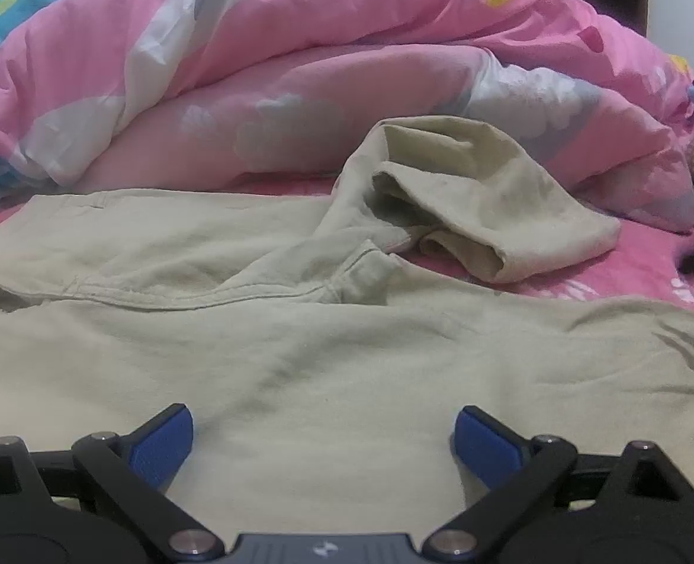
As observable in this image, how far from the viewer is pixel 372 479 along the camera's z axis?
124mm

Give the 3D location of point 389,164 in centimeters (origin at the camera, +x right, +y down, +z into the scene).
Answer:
(3.2, -8.8, 32.1)

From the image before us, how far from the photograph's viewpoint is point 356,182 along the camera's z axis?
0.298 metres

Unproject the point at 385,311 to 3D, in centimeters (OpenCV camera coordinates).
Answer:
(1.6, 1.3, 18.7)

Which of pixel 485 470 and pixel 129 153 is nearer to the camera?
pixel 485 470

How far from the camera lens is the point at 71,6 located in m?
0.293

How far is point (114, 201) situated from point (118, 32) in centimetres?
15.6

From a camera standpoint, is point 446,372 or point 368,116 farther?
point 368,116

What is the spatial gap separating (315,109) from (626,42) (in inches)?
19.03

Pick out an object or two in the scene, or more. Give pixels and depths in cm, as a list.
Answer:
- big pink quilt (320, 70): 36.5 cm
- khaki jacket (260, 355): 15.8 cm
- pink bedsheet (641, 252): 34.2 cm

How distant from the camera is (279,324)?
0.169 metres

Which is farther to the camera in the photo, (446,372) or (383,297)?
(383,297)

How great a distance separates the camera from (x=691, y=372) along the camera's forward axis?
174 millimetres

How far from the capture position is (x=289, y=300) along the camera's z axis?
184 millimetres

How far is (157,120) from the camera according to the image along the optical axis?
0.353 m

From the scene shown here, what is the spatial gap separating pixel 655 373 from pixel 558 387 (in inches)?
2.54

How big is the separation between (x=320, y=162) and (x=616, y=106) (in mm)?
343

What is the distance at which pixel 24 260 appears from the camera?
0.199m
